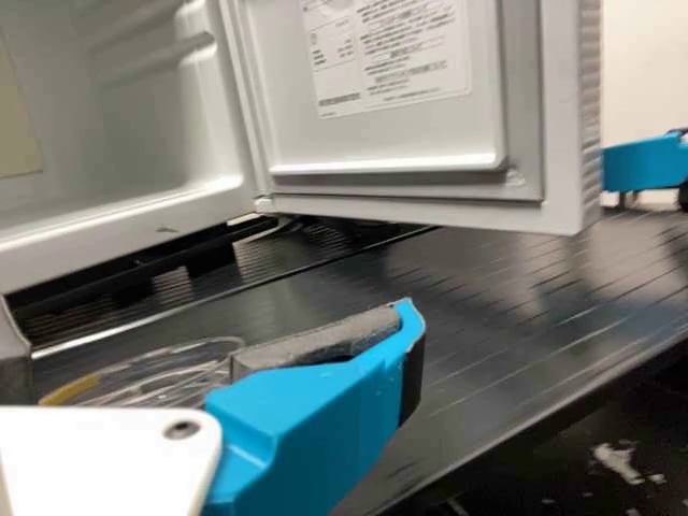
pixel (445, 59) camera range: 0.30 m
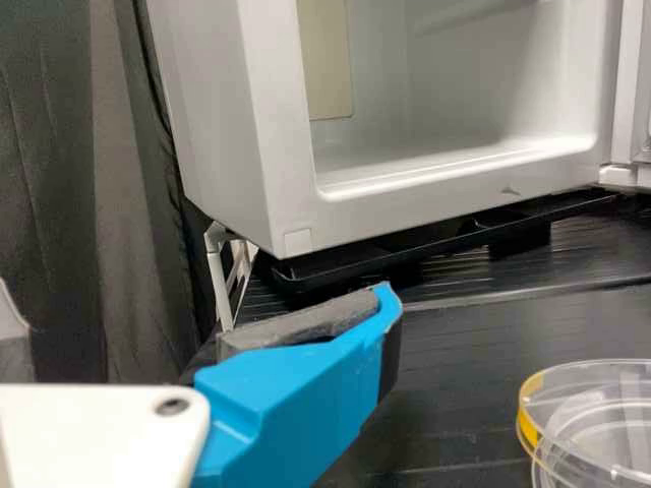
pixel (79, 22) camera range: 0.78 m
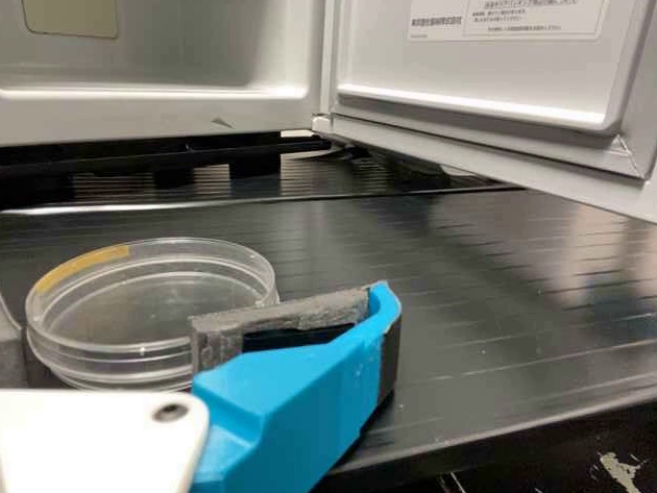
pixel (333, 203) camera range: 0.38 m
